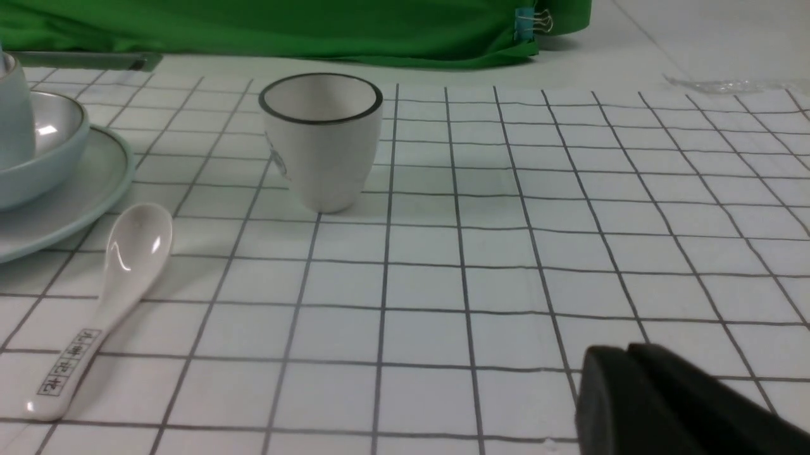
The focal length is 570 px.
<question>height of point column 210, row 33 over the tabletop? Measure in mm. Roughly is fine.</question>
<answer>It's 21 mm up.</answer>
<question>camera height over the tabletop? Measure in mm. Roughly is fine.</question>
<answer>It's 230 mm up.</answer>
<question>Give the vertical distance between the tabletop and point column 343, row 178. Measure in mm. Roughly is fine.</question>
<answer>Its height is 33 mm.</answer>
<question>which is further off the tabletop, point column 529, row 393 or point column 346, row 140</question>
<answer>Point column 346, row 140 is higher.</answer>
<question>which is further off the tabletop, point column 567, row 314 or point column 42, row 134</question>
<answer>Point column 42, row 134 is higher.</answer>
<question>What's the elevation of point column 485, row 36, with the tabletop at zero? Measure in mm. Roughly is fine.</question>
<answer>It's 26 mm up.</answer>
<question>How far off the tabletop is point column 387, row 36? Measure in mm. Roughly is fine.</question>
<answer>Its height is 23 mm.</answer>
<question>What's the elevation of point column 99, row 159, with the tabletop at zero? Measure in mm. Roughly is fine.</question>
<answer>Its height is 17 mm.</answer>
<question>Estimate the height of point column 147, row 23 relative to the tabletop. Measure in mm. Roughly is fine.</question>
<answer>It's 30 mm up.</answer>
